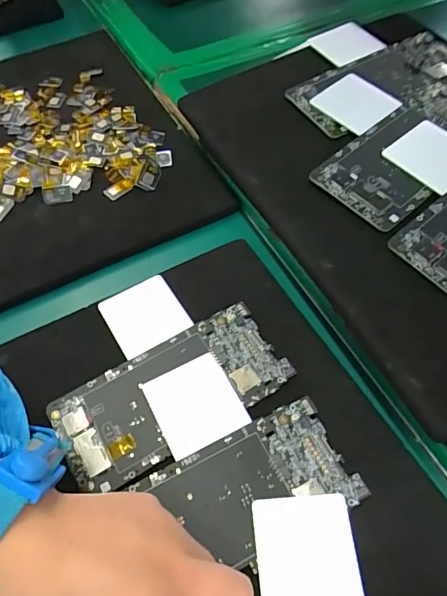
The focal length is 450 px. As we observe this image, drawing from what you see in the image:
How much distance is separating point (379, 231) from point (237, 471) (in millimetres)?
185

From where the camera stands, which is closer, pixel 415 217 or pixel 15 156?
pixel 415 217

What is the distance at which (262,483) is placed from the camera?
0.270 meters

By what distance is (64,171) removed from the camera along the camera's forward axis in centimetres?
42.1

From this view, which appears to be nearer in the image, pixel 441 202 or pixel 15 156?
pixel 441 202

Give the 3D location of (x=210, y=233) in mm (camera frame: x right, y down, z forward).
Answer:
(-11, -57, 404)

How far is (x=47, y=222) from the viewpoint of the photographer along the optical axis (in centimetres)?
40.1

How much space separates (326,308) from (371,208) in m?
0.077

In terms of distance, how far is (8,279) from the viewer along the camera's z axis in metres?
0.364

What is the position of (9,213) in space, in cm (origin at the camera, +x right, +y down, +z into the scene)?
(-19.2, -7.6, 40.6)

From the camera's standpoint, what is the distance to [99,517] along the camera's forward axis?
0.211 m

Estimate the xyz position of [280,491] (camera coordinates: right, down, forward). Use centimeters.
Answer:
(3.4, 11.5, 26.8)

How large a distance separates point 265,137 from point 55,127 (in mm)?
227

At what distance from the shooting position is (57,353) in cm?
33.7

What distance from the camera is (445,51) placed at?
1.333ft

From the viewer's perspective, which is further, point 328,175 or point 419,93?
point 419,93

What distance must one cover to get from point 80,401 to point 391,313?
20.9 cm

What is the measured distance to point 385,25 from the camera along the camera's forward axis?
0.442 metres

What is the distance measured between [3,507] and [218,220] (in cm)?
28.0

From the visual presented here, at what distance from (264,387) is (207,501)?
82 millimetres

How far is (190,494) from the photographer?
10.46 inches

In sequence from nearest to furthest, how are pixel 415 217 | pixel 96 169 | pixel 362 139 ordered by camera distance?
pixel 415 217 → pixel 362 139 → pixel 96 169

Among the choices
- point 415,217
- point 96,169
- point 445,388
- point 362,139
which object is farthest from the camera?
point 96,169
